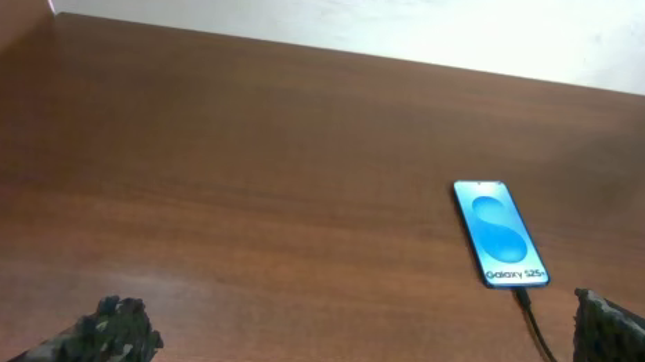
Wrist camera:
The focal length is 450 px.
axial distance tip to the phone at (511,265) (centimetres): 33
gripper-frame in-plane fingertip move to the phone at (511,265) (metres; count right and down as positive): [0.16, 0.25]
